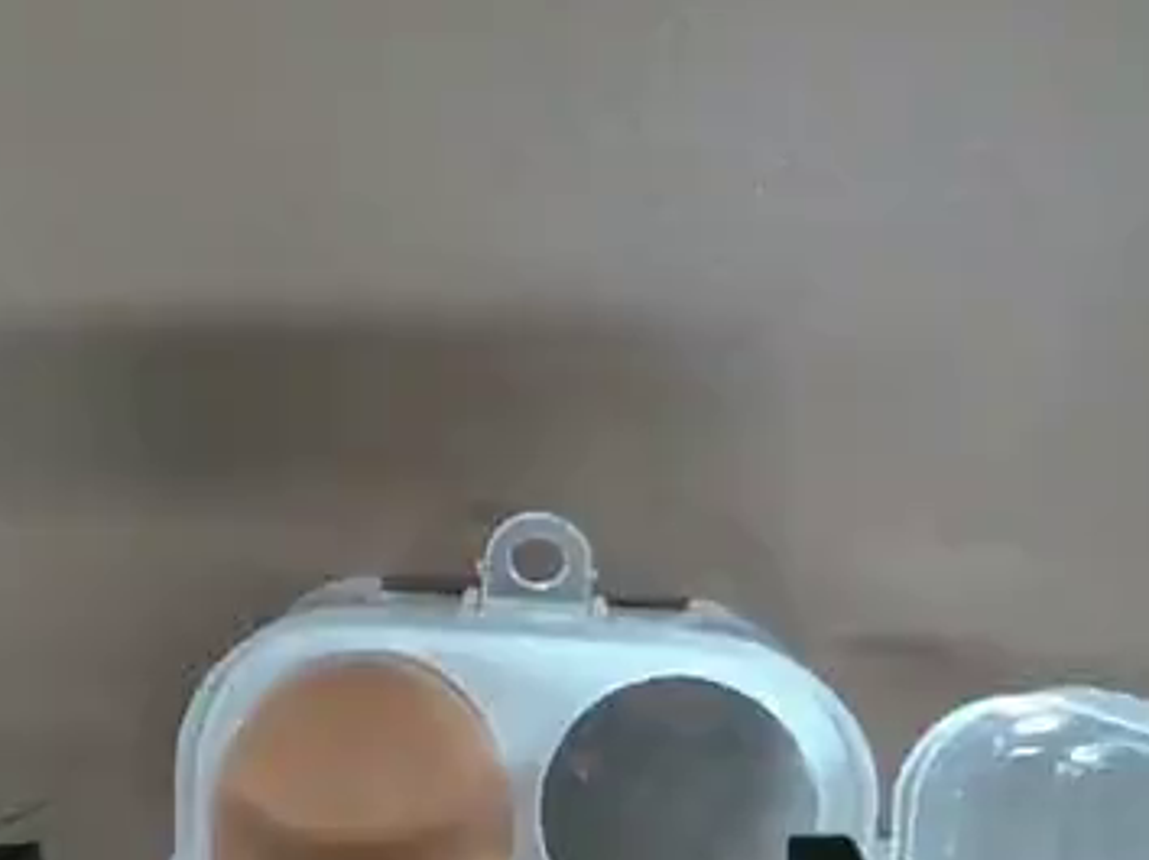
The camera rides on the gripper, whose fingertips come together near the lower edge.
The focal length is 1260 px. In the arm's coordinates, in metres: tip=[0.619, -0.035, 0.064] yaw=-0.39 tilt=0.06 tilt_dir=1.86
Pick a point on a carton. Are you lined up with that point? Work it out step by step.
Carton: at (530, 595)
Spot straight below the gripper: (439, 800)
Offset right in the image ≈ 0.013 m
Offset up in the image ≈ 0.024 m
Image right, in the arm's axes = (cos(yaw), sin(yaw)) = (cos(-0.39), sin(-0.39)) = (0.925, -0.380)
Image up, in the arm's axes = (-sin(yaw), cos(yaw)) = (0.380, 0.925)
Move = offset right × image right + offset up × image up = 0.013 × (0.925, -0.380) + 0.024 × (0.380, 0.925) = (0.021, 0.017) m
Goal = tip + move = (0.619, -0.035) + (0.021, 0.017) = (0.640, -0.018) m
Distance to move = √(0.021² + 0.017²) = 0.027 m
Lined up (within 0.02 m)? 0.027 ≥ 0.02, so no
